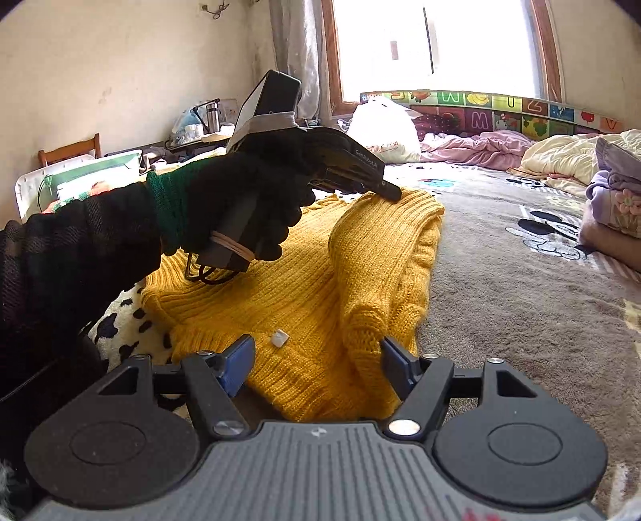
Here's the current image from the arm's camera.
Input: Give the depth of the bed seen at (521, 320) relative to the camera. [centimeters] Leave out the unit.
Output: 19.2
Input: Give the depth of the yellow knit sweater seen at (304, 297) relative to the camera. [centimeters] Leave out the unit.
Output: 22.5
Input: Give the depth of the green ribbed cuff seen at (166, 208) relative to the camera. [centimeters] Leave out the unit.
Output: 19.8
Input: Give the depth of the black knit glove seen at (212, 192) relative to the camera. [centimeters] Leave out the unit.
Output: 20.3
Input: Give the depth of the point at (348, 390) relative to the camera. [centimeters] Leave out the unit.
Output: 15.0
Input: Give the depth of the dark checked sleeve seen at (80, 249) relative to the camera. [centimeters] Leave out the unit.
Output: 15.6
